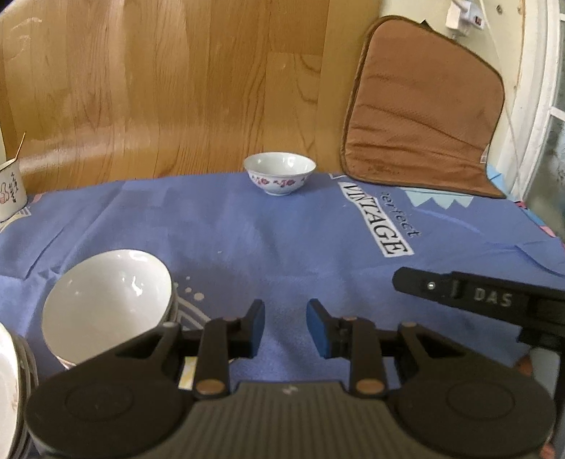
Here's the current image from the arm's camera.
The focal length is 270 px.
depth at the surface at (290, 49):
35.5 centimetres
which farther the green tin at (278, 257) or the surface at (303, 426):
not in the image
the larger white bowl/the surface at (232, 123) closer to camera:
the larger white bowl
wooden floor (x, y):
not in view
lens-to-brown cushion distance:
41.0 centimetres
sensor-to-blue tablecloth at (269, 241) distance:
25.0 centimetres
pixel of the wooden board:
(167, 81)
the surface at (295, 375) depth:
14.3 centimetres
